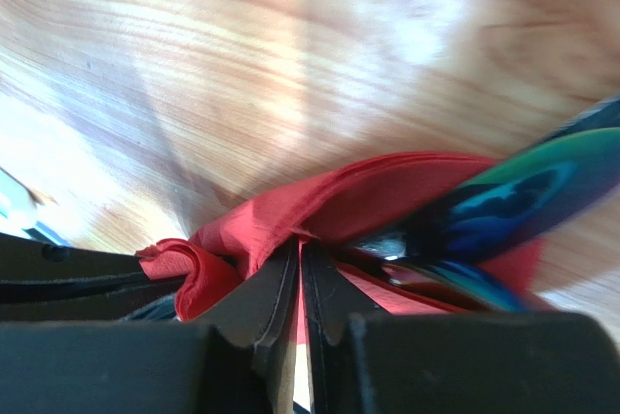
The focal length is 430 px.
Along the viewing direction, how far away is the shiny silver utensil at pixel (571, 161)? Its depth is about 8 cm.
What is the lateral distance, with direction, from the gripper tips to the shiny silver utensil at pixel (571, 161)? Looks like 5 cm right.
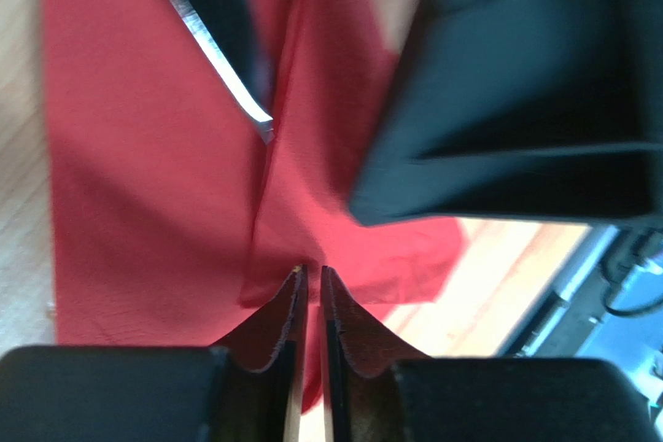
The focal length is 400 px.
Along the viewing direction, how far away is the red paper at pixel (148, 183)? Its depth is about 11 cm.
What is the lateral distance, with direction, from the gripper tips to the red paper at pixel (148, 183)? Looks like 5 cm left.
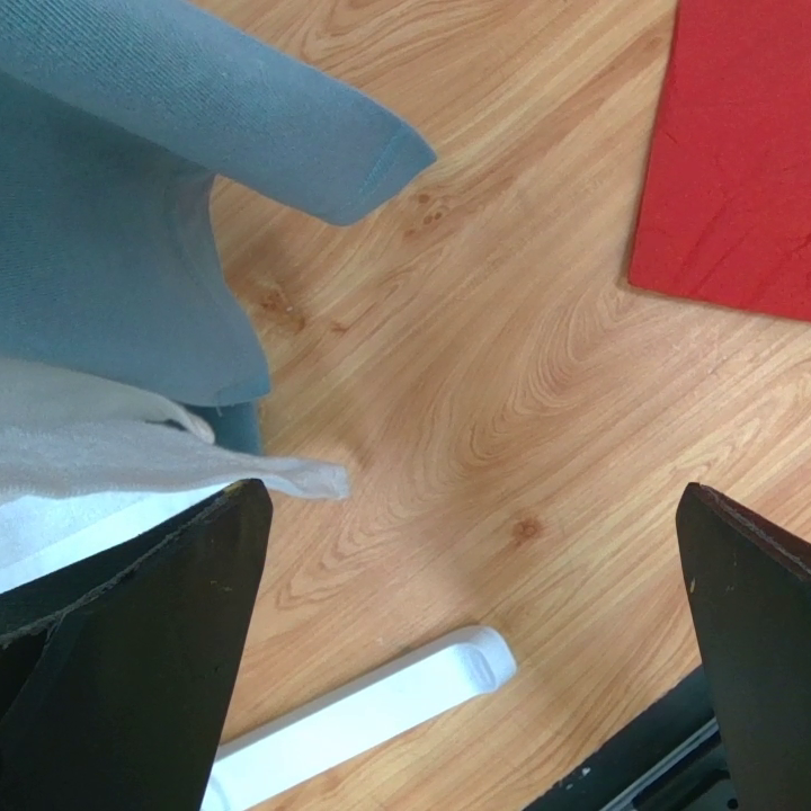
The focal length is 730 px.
Along the viewing direction, how far away is the teal cloth at pixel (0, 203)? Its depth is about 15 cm.
What is the lateral distance, with direction, from the gripper tips to the teal cloth at pixel (0, 203)? Looks like 10 cm left.
